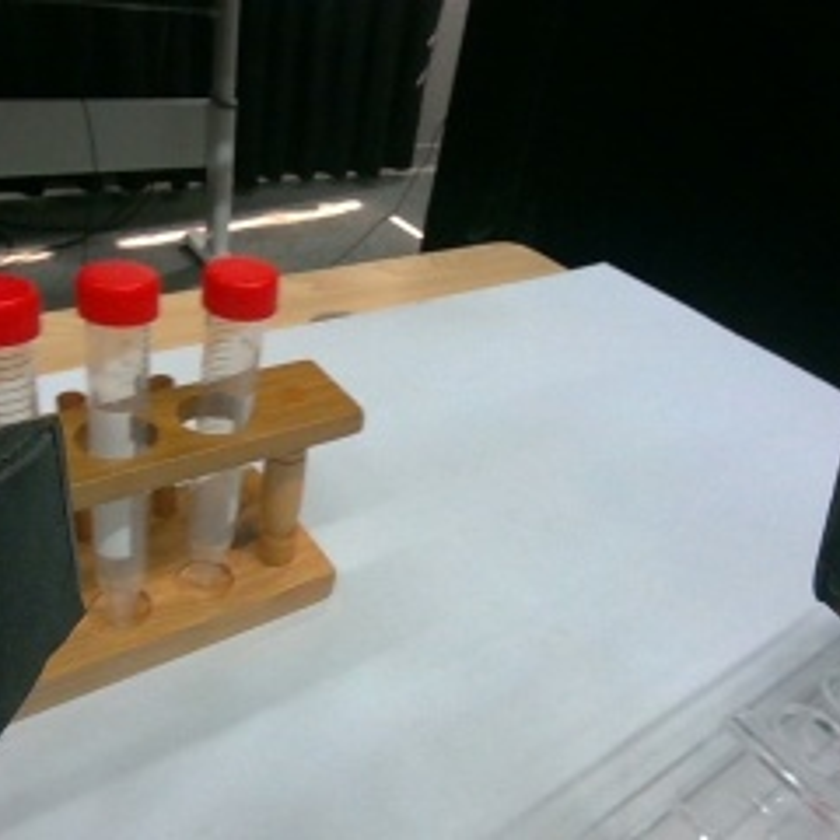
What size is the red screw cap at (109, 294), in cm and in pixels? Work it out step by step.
Physical size ~ 2.0 cm
Edges: (78, 294), (159, 294)
Apparent size = 159 - 78 = 81 px
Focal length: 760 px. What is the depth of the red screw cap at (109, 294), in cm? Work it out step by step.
Depth = focal length * physical size / apparent size = 760 * 2.0 / 81 = 18.8 cm
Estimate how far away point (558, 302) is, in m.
0.546
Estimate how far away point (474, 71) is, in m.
1.406
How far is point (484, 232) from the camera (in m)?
1.591
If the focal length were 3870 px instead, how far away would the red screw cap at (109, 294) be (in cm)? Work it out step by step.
Depth = focal length * physical size / apparent size = 3870 * 2.0 / 81 = 95.6 cm
